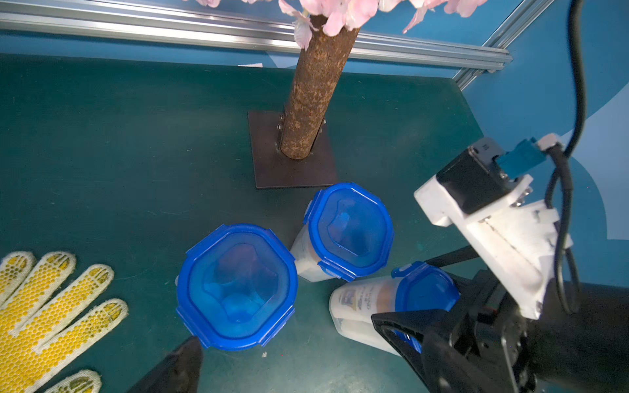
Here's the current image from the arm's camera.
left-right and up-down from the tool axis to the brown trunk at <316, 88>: 0.008 metres right, 0.094 metres up.
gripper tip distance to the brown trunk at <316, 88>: 0.240 metres.
